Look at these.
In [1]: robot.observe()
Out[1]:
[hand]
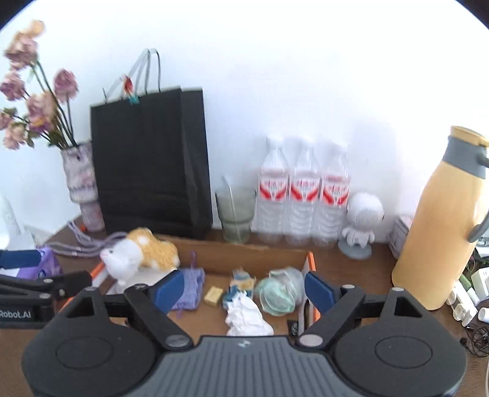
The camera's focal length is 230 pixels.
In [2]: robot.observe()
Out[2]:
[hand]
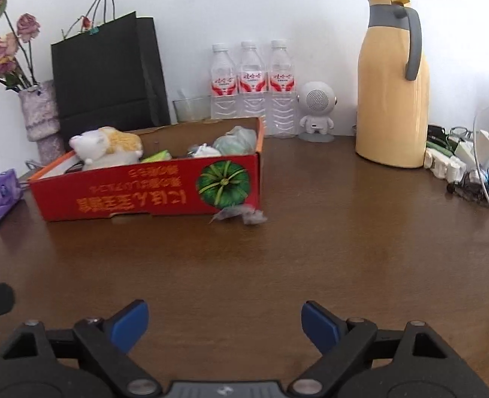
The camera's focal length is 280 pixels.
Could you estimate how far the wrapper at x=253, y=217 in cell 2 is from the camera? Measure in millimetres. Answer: 290
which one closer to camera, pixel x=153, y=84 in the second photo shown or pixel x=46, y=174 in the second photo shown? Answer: pixel x=46, y=174 in the second photo shown
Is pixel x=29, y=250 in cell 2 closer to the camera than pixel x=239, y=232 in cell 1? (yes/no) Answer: Yes
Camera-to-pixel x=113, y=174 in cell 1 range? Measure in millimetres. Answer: 413
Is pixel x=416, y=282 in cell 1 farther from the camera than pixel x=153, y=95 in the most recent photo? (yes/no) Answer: No
